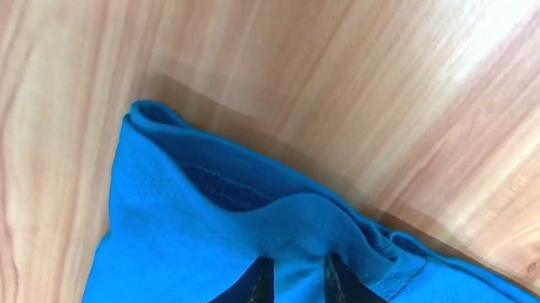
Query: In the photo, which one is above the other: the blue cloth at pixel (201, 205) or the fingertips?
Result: The blue cloth at pixel (201, 205)
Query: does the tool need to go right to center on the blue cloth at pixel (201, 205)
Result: No
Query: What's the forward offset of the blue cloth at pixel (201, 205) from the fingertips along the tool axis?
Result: 0.6cm
